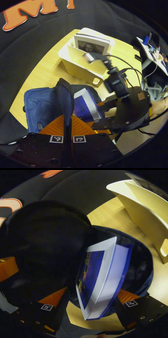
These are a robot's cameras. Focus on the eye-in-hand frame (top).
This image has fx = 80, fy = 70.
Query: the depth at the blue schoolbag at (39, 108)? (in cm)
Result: Looks like 29.7 centimeters.
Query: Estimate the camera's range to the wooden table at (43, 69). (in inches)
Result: Around 18.7 inches.
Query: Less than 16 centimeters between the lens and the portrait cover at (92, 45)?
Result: No.
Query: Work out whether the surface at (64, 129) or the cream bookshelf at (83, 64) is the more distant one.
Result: The cream bookshelf at (83, 64) is farther.
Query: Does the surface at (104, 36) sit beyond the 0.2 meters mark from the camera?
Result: Yes.
